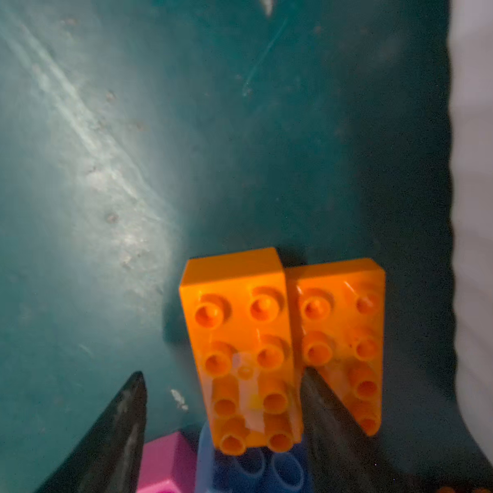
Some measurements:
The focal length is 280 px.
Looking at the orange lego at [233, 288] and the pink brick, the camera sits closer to the orange lego.
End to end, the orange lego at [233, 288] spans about 6.6 cm.
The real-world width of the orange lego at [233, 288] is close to 3.1 cm.
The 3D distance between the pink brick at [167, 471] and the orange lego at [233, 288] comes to 8.4 cm.
